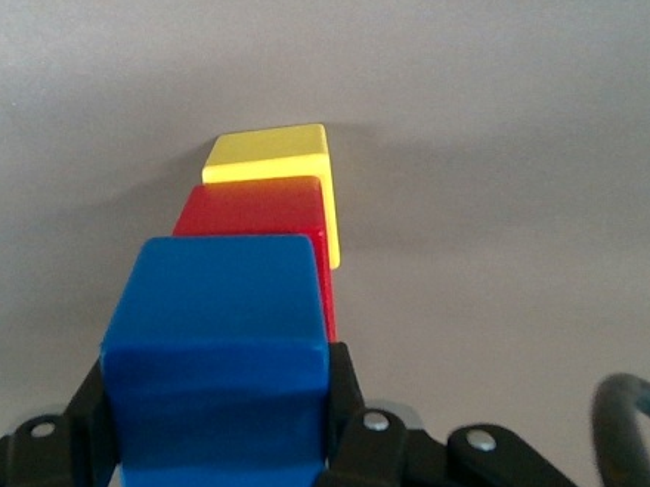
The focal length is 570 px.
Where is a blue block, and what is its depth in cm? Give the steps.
Location: (214, 347)
Endpoints: (102, 370), (327, 370)
Size in the image = 327 - 102 = 225 px
Physical size ≈ 5.0 cm
Depth = focal length * physical size / size in the image = 570 * 5.0 / 225 = 12.7 cm
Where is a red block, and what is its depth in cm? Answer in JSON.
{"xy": [260, 207], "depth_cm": 19.4}
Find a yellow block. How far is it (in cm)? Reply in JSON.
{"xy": [293, 151], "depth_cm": 22.6}
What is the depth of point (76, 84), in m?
0.262
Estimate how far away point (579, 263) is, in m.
0.275
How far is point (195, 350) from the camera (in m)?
0.126
